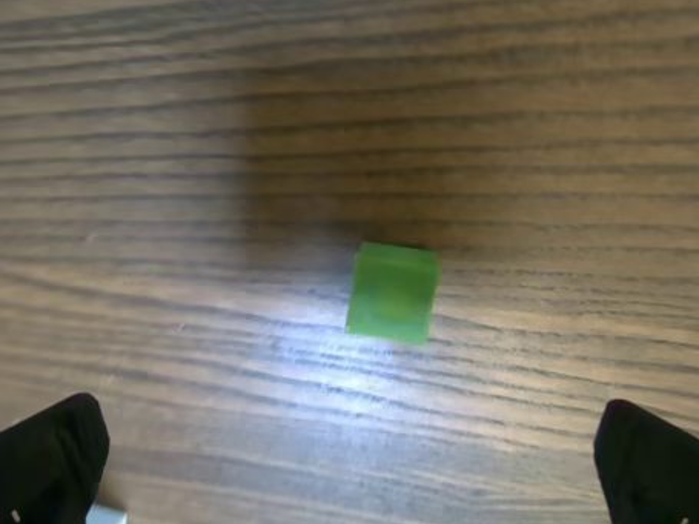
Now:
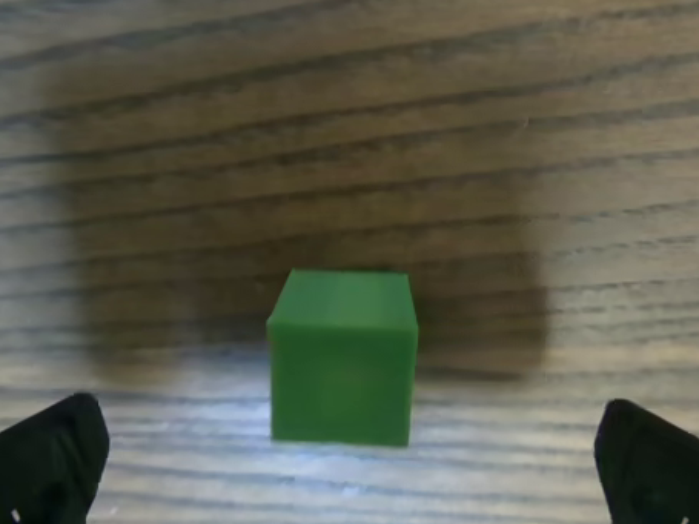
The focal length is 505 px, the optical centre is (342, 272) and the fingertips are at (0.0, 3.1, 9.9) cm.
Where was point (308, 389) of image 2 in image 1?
[372, 300]
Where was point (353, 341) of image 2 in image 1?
[402, 273]
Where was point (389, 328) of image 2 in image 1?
[423, 269]
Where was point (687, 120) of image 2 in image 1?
[607, 177]
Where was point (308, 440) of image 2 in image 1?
[368, 333]
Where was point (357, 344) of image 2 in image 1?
[404, 275]
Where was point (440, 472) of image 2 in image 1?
[440, 394]
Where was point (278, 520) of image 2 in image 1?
[325, 420]
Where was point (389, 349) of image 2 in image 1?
[421, 283]
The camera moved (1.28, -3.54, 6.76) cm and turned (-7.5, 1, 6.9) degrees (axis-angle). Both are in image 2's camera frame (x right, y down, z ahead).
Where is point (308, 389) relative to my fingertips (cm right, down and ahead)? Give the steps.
Match in image 1: (372, 300)
Lens distortion: small
Without the rotation = (372, 300) rotated by (7.5, -1, -6.9) degrees = (362, 231)
Parallax in y = 231 − 389 = -158 px
Pixels from centre = 231 − 272 = -41 px
Depth = (focal length × move down − pixels from centre × move ahead) ÷ parallax = (505 × (-3.54) − (-41) × 6.76) ÷ (-158) = (-1787.7 − (-277.16)) ÷ (-158) = -1510.54 ÷ (-158) = 9.6 cm
Right of the camera = (x − centre x) × depth ÷ focal length = (308 − 342) × 9.6 ÷ 505 = -0.6 cm
Down from the camera = (y − centre y) × depth ÷ focal length = (389 − 272) × 9.6 ÷ 505 = 2.2 cm
From the fingertips = (right, down, depth) − fingertips = (-0.6, 2.2, 9.6) − (0.0, 3.1, 9.9) = (-0.6, -0.9, -0.3) cm
Is that point where the fingertips would close? yes
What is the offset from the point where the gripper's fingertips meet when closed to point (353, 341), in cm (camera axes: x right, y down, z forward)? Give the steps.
Match in image 1: (402, 273)
Lens distortion: small
Without the rotation = (402, 273) rotated by (7.5, -1, -6.9) degrees = (389, 200)
Parallax in y = 200 − 341 = -141 px
Pixels from centre = 200 − 272 = -72 px
Depth = (focal length × move down − pixels from centre × move ahead) ÷ parallax = (505 × (-3.54) − (-72) × 6.76) ÷ (-141) = (-1787.7 − (-486.72)) ÷ (-141) = -1300.98 ÷ (-141) = 9.2 cm
Right of the camera = (x − centre x) × depth ÷ focal length = (353 − 342) × 9.2 ÷ 505 = 0.2 cm
Down from the camera = (y − centre y) × depth ÷ focal length = (341 − 272) × 9.2 ÷ 505 = 1.3 cm
From the fingertips = (right, down, depth) − fingertips = (0.2, 1.3, 9.2) − (0.0, 3.1, 9.9) = (0.2, -1.8, -0.7) cm
Is that point where the fingertips would close? no
